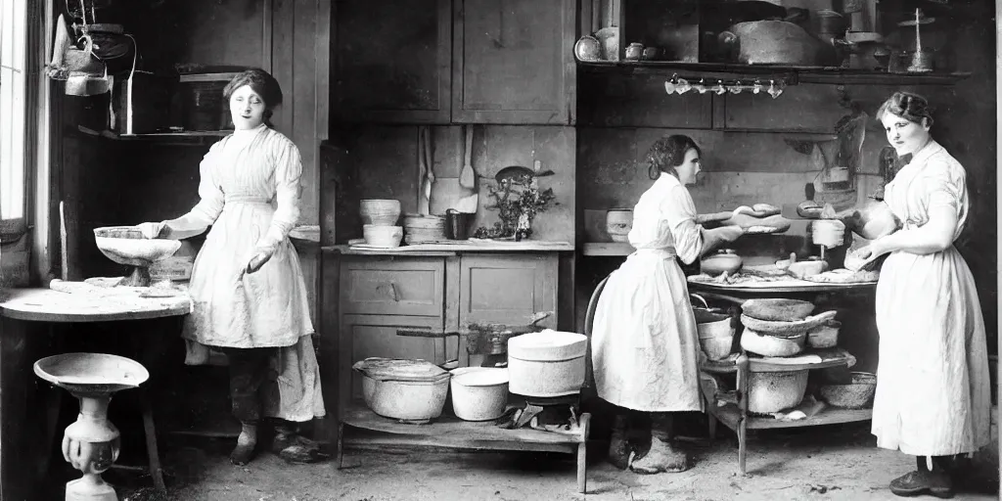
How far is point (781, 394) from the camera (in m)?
4.75
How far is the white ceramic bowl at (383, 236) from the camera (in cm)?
551.2
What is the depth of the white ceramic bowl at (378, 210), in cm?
559.0
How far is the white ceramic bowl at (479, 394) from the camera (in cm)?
446.1
